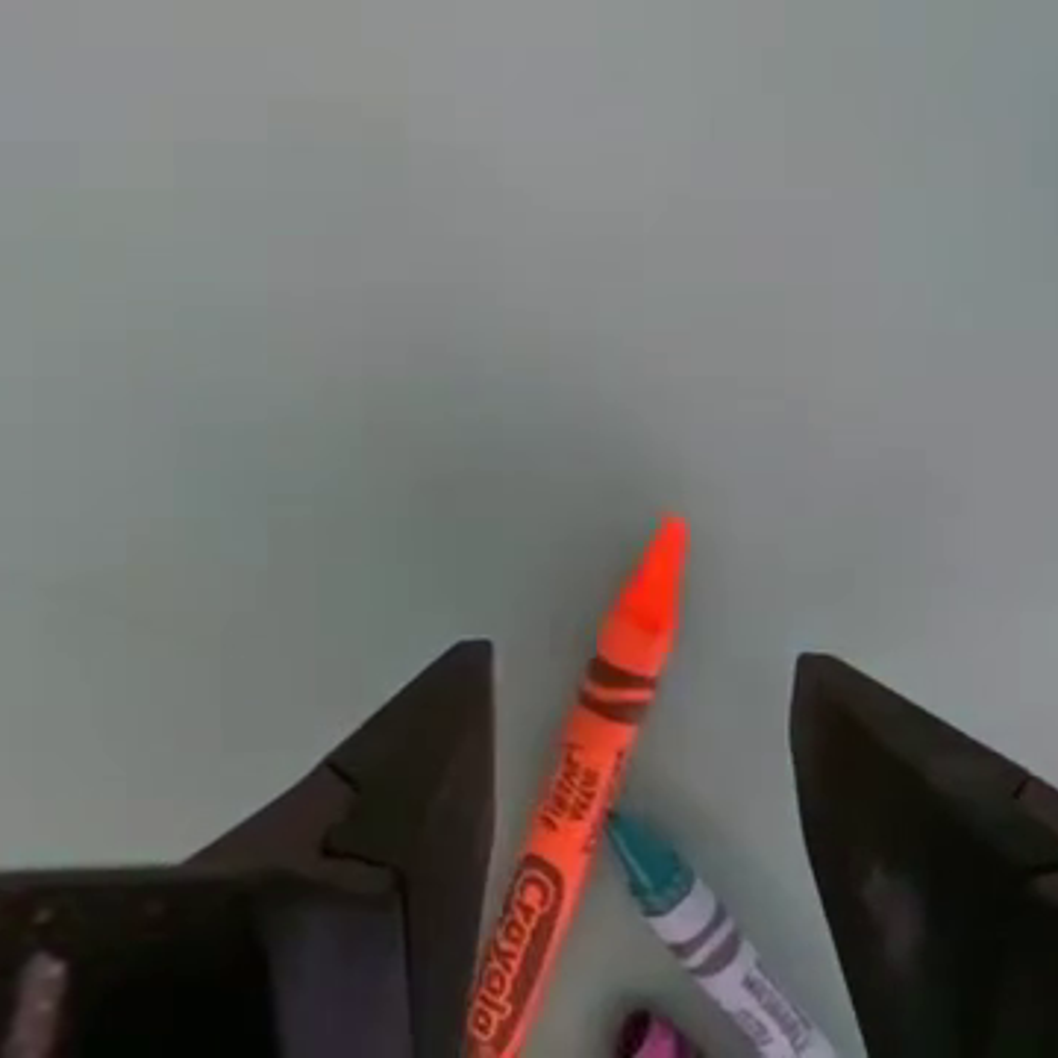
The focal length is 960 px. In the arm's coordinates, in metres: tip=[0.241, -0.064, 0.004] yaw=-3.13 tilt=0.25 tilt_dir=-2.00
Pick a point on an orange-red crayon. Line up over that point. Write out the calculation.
Orange-red crayon: pixel (639, 630)
Spot straight below the gripper: (651, 682)
Gap right in the picture: about -0.001 m
Gap up in the picture: about 0.006 m
Picture right, in the arm's axes = (cos(yaw), sin(yaw)) = (cos(-3.13), sin(-3.13)) = (-1.000, -0.012)
Picture up, in the arm's axes = (-sin(yaw), cos(yaw)) = (0.012, -1.000)
Move = gap right * picture right + gap up * picture up = -0.001 * (-1.000, -0.012) + 0.006 * (0.012, -1.000) = (0.001, -0.006) m
Goal = tip + move = (0.241, -0.064) + (0.001, -0.006) = (0.242, -0.070) m
Length of the move = sqrt(0.001^2 + (-0.006)^2) = 0.006 m
Lined up before the move (within 0.02 m)? 0.006 < 0.02, so yes
